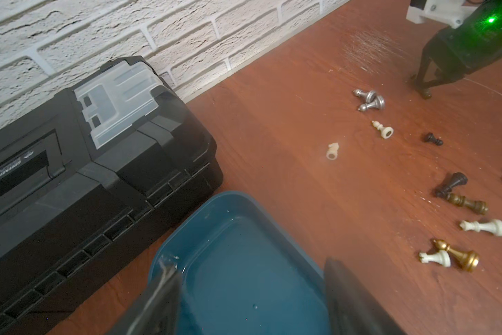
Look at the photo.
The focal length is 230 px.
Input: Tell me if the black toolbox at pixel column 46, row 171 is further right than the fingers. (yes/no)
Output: No.
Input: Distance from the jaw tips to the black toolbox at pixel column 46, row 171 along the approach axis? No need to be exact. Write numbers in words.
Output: Fifteen centimetres.
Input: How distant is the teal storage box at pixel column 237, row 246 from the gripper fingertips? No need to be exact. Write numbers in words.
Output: Twenty-seven centimetres.
